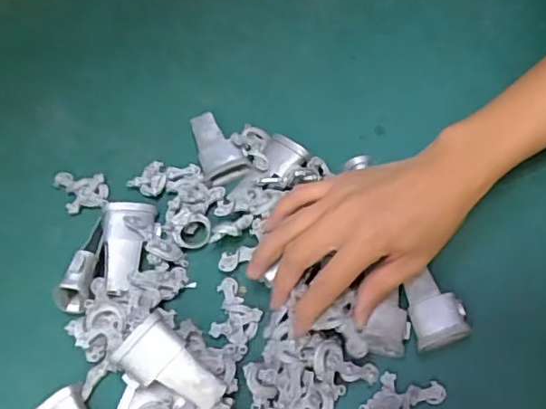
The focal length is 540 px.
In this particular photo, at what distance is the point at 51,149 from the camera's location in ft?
1.586

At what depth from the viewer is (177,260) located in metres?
0.407

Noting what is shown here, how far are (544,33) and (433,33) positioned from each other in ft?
0.327

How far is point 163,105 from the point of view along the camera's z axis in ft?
1.588

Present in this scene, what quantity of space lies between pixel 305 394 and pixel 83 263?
0.536ft

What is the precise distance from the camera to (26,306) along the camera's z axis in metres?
0.421

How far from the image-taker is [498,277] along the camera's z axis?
35.3 cm

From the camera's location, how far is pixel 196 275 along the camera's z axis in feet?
1.332

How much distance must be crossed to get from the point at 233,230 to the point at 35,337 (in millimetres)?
144

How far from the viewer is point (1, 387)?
15.92 inches

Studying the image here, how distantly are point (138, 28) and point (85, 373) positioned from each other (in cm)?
30.6

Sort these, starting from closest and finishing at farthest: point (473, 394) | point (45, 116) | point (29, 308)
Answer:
1. point (473, 394)
2. point (29, 308)
3. point (45, 116)

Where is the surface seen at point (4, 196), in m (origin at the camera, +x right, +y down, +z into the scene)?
(-0.199, -0.010, 0.476)

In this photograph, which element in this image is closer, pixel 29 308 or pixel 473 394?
pixel 473 394

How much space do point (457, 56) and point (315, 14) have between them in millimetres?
137

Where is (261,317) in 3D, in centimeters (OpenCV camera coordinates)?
(-0.4, 7.3, 38.0)

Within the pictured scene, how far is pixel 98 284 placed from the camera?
397 mm

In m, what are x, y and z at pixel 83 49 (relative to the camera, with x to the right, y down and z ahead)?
(-0.167, -0.146, 0.537)

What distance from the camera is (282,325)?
13.69 inches

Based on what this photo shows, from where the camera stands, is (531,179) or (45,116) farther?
(45,116)

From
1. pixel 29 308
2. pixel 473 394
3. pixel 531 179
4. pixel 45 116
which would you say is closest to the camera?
pixel 473 394

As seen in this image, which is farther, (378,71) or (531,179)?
(378,71)

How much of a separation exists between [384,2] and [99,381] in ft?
1.246
